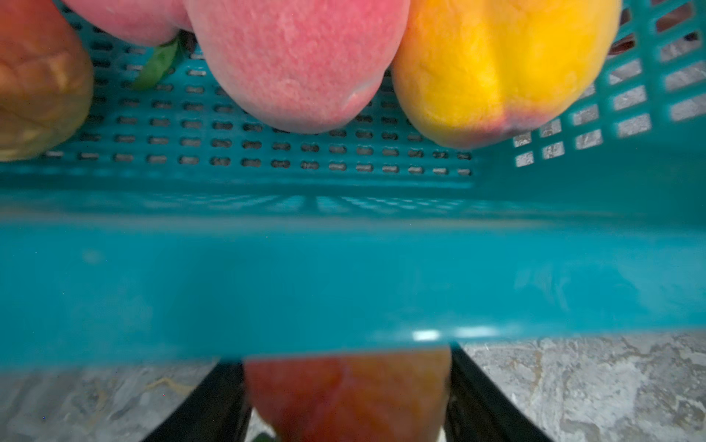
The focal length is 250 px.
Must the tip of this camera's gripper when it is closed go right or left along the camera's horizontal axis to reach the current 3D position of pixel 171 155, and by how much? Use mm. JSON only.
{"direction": "left", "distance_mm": 88}

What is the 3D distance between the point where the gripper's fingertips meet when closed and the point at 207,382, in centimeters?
4.7

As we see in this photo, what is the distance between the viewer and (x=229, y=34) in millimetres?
74

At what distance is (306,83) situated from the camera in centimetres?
8.0

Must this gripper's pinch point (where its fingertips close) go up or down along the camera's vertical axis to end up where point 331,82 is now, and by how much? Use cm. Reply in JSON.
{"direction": "up", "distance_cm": 9.0}

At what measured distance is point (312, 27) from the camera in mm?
69

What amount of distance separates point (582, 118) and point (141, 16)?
0.189 meters

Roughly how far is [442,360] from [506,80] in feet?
0.290

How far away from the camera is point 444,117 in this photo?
10.2 cm

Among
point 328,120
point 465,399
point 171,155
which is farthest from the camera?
point 171,155

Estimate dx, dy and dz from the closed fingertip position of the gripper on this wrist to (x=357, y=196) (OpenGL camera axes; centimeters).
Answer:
(0.5, 5.7, -4.0)

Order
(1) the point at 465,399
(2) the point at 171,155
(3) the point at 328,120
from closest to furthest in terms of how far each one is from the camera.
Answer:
(1) the point at 465,399
(3) the point at 328,120
(2) the point at 171,155

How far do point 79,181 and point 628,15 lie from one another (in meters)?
0.244

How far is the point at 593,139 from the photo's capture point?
10.7 centimetres

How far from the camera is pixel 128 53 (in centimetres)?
12.7

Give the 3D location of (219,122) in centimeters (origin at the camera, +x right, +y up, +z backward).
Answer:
(-6.7, 4.3, -13.0)

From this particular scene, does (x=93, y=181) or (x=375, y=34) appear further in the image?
(x=93, y=181)

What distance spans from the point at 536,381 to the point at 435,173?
12.2cm

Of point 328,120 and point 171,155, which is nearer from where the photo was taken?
point 328,120

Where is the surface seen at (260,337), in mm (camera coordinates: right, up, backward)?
(-15, -21, -44)

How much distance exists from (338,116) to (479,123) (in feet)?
0.185

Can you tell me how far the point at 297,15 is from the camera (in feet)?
0.218

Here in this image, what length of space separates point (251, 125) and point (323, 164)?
43 millimetres

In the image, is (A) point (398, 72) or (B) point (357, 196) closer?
(A) point (398, 72)

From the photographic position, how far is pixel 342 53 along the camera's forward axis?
75mm

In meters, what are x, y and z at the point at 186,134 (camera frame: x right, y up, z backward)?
(-0.082, 0.035, -0.126)

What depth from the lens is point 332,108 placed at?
9.2 cm
